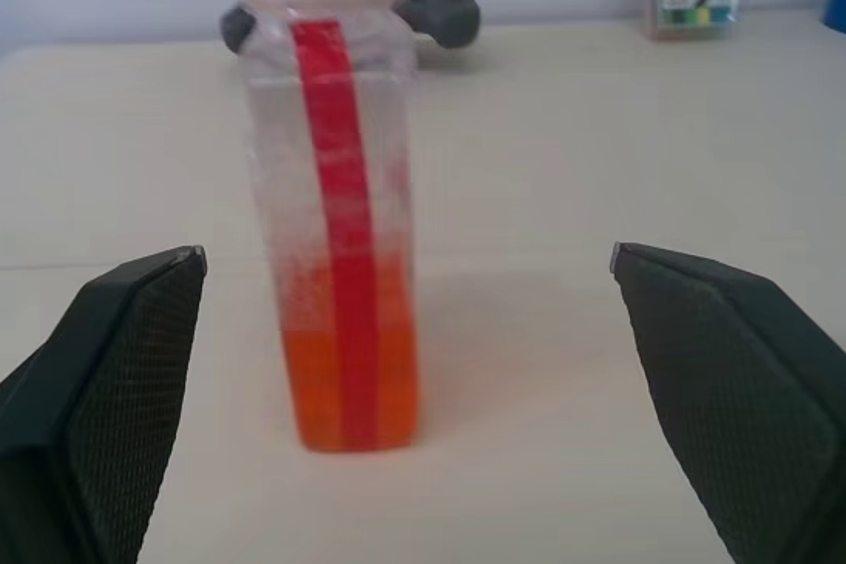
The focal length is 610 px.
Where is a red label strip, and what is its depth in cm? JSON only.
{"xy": [321, 51], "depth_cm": 16.1}
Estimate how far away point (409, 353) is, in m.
0.189
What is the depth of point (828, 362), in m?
0.062
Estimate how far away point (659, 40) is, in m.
0.547
